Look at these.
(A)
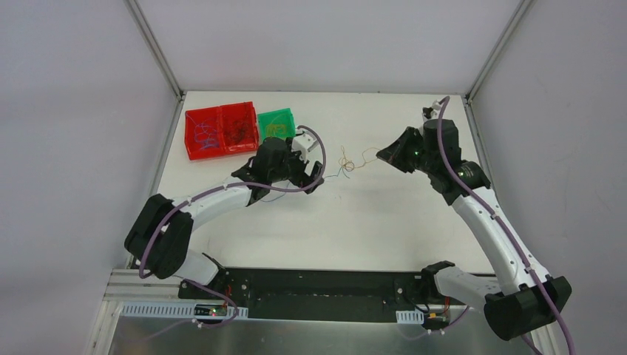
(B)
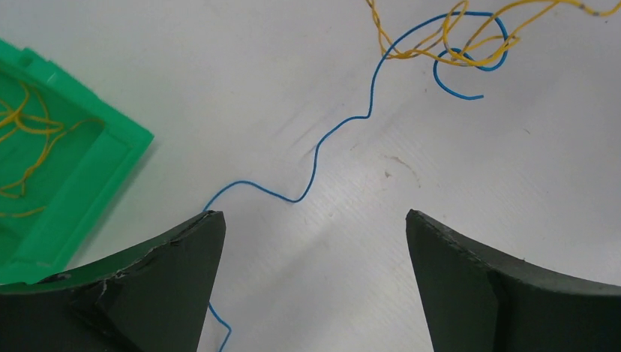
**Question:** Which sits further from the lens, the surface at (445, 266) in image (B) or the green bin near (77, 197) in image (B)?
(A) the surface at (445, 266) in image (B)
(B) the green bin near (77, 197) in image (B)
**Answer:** B

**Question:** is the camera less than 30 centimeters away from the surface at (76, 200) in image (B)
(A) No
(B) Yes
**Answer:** B

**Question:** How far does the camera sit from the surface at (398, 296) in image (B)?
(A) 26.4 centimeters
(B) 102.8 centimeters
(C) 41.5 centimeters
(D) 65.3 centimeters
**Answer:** A

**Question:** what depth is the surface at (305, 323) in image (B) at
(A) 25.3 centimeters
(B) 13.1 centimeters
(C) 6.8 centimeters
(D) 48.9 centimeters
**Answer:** A

